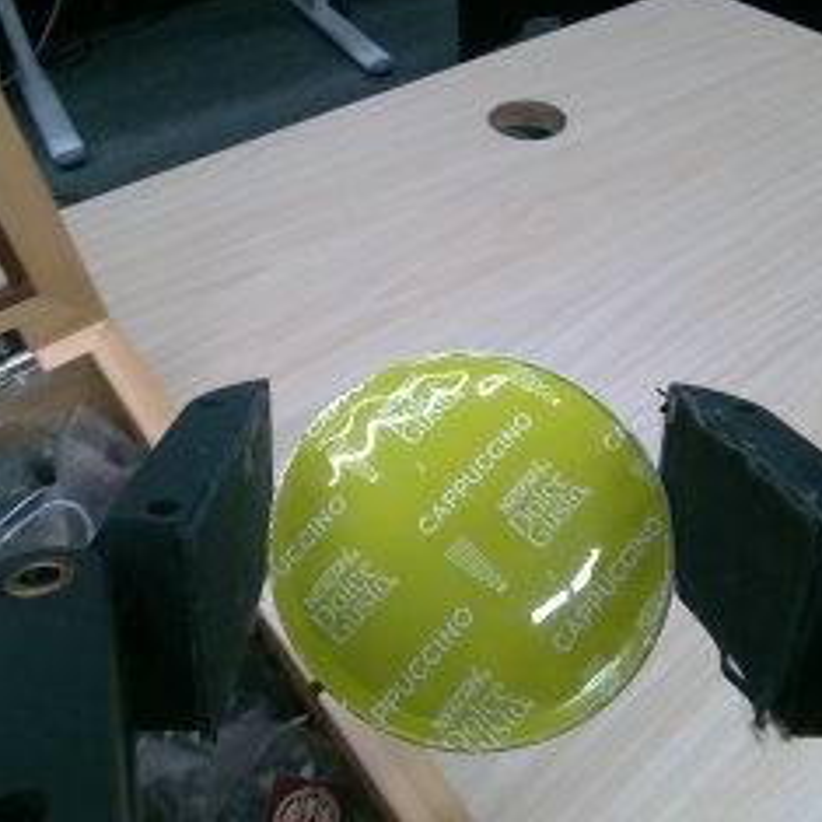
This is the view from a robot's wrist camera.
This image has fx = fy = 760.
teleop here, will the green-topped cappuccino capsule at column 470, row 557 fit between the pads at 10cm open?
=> yes
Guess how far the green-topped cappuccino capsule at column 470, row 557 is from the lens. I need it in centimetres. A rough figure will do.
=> ~8cm
